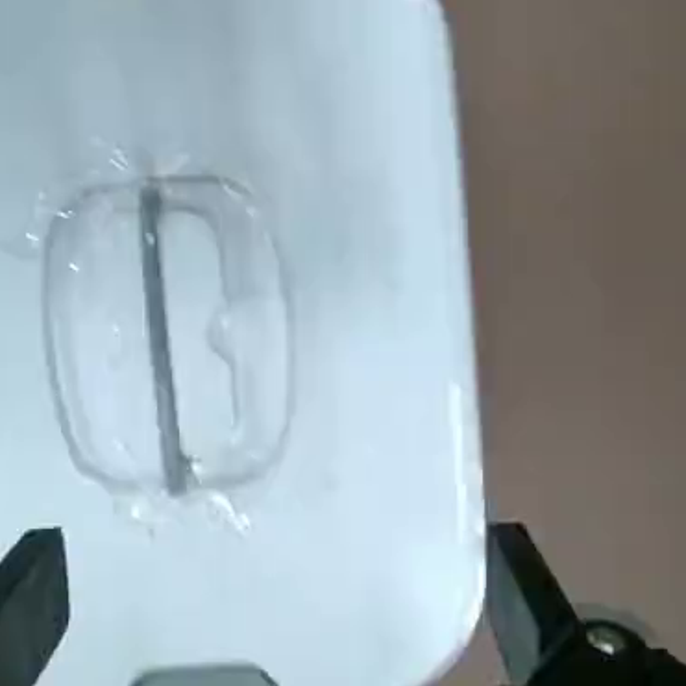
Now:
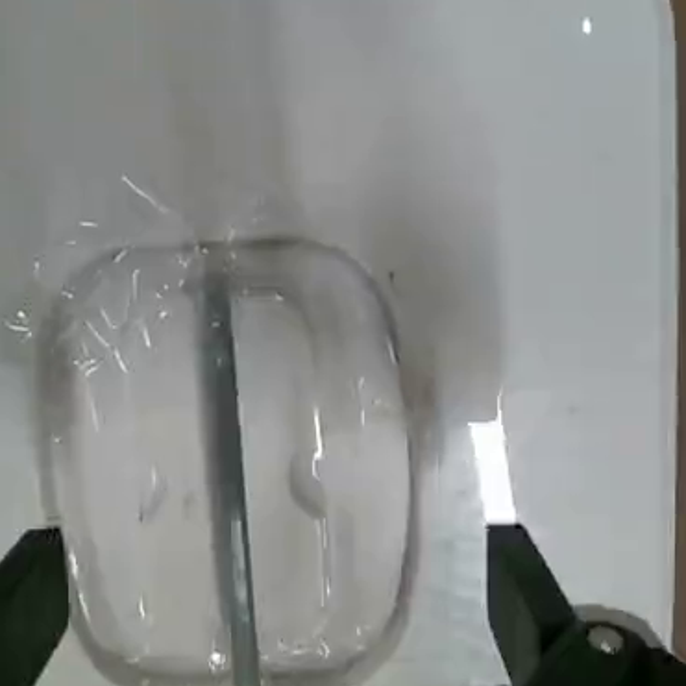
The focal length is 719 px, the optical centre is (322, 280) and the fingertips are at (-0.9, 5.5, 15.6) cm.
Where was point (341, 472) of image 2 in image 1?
[242, 334]
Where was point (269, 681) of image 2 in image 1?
[197, 483]
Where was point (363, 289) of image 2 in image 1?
[251, 209]
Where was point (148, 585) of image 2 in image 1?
[116, 414]
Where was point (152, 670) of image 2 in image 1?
[117, 478]
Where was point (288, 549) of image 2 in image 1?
[209, 384]
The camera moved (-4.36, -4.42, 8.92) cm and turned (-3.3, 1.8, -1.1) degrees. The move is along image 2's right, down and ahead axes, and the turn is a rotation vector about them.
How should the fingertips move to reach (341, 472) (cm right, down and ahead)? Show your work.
Same point in image 1: (242, 334)
Lens distortion: small
With the camera's turn undone = (242, 334) rotated by (3.3, -1.8, 1.1) degrees = (219, 291)
Parallax in y = 291 - 472 = -181 px
Pixels from centre = 291 - 280 = 11 px
Depth = (focal length * move down - pixels from centre * move ahead) / parallax = (719 * (-4.42) - 11 * 8.92) / (-181) = (-3177.98 - 98.12) / (-181) = -3276.1 / (-181) = 18.1 cm
Right of the camera = (x - centre x) * depth / focal length = (341 - 322) * 18.1 / 719 = 0.5 cm
Down from the camera = (y - centre y) * depth / focal length = (472 - 280) * 18.1 / 719 = 4.8 cm
Offset = (right, down, depth) - fingertips = (0.5, 4.8, 18.1) - (-0.9, 5.5, 15.6) = (1.4, -0.7, 2.5) cm
Would the fingertips close on that exact spot? no
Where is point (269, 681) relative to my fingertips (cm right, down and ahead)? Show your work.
Same point in image 1: (197, 483)
Lens distortion: small
With the camera's turn undone = (197, 483) rotated by (3.3, -1.8, 1.1) degrees = (172, 437)
Parallax in y = 437 - 681 = -244 px
Pixels from centre = 437 - 280 = 157 px
Depth = (focal length * move down - pixels from centre * move ahead) / parallax = (719 * (-4.42) - 157 * 8.92) / (-244) = (-3177.98 - 1400.44) / (-244) = -4578.42 / (-244) = 18.8 cm
Right of the camera = (x - centre x) * depth / focal length = (269 - 322) * 18.8 / 719 = -1.4 cm
Down from the camera = (y - centre y) * depth / focal length = (681 - 280) * 18.8 / 719 = 10.5 cm
Offset = (right, down, depth) - fingertips = (-1.4, 10.5, 18.8) - (-0.9, 5.5, 15.6) = (-0.5, 5.0, 3.2) cm
Would the fingertips close on that exact spot? no
